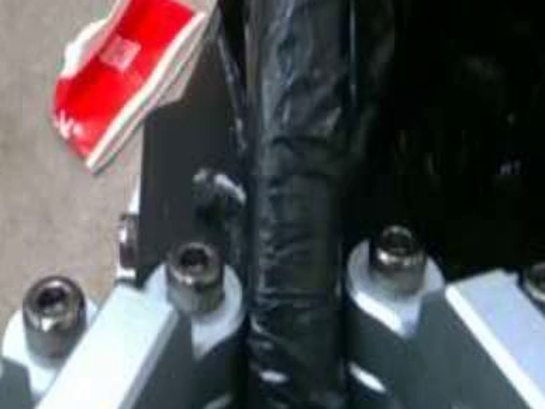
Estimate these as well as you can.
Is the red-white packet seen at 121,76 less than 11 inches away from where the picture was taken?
nope
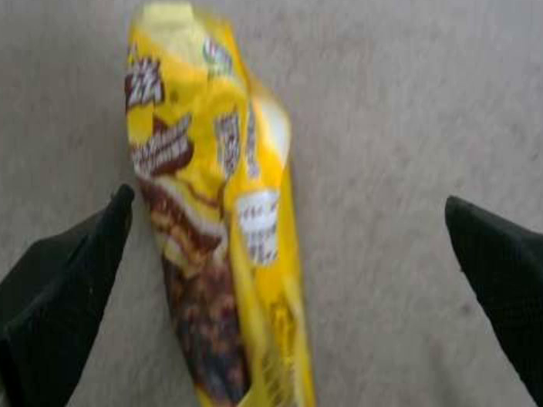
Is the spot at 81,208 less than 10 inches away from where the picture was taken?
yep
